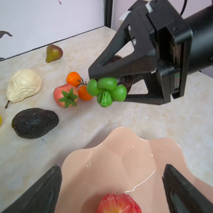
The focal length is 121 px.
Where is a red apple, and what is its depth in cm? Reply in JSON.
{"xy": [118, 206], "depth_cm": 14.9}
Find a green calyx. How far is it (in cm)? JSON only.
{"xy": [106, 90], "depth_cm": 14.7}
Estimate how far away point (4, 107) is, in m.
0.295
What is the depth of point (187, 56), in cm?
10.7
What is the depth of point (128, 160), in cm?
23.0
